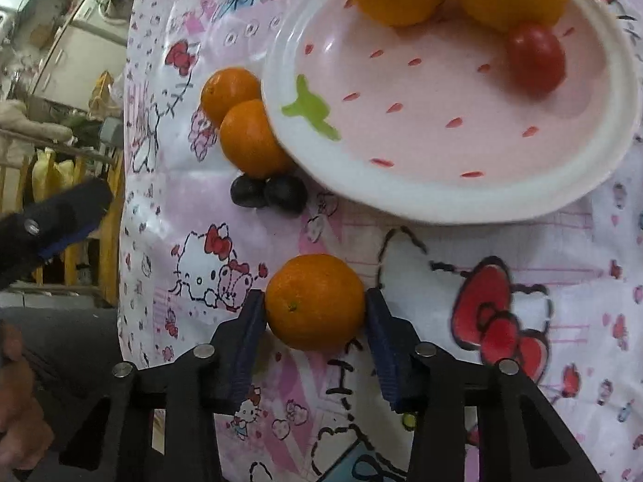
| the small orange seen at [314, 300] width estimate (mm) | 40 |
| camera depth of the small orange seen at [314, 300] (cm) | 10.4 |
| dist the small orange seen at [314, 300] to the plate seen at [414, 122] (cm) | 9.2 |
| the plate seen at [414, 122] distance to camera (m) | 0.123 |
